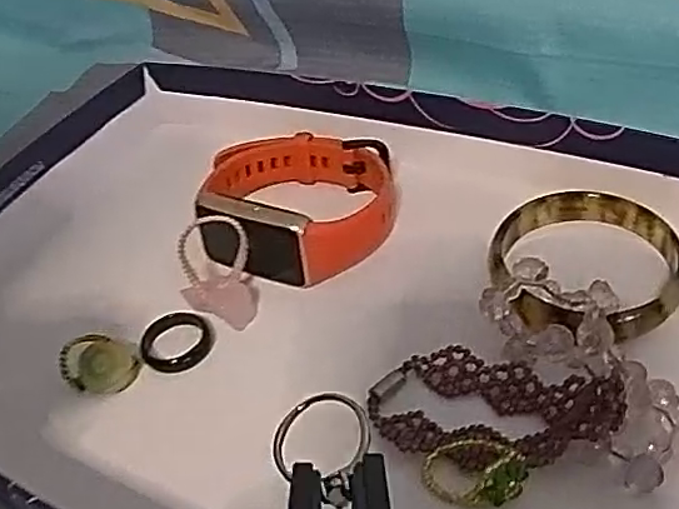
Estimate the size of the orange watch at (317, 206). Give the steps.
Physical size ≈ 5.2 cm
Opposite edges: (234, 222), (396, 192)
Size in pixels = √((396 − 234)² + (222 − 192)²) = 165 px
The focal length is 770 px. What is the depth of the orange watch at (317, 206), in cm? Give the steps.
Depth = focal length × physical size ÷ size in pixels = 770 × 5.2 ÷ 165 = 24.3 cm
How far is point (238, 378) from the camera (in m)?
0.22
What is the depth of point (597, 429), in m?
0.17
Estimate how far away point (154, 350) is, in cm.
22.9
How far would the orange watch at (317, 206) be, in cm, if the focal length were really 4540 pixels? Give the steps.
Depth = focal length × physical size ÷ size in pixels = 4540 × 5.2 ÷ 165 = 143.1 cm
